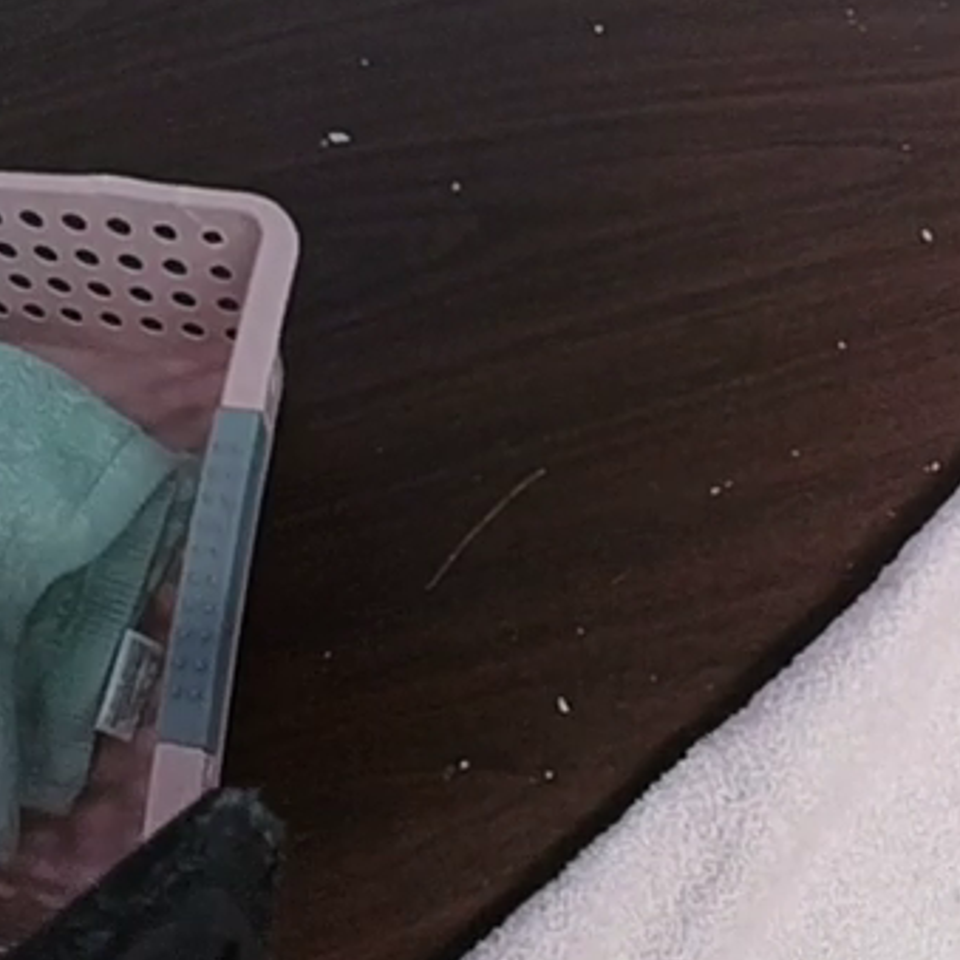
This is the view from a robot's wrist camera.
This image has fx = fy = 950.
Toward which side of the picture must the small white label be pushed to come into line with the gripper?
Right

As the camera sees it, how much left or right, up or down, and forward or back does the small white label @ (137, 675) need to travel to get to the towel @ (4, 482)? [centimeters]
2.0 centimeters to the left / 5.6 centimeters up / 2.8 centimeters back

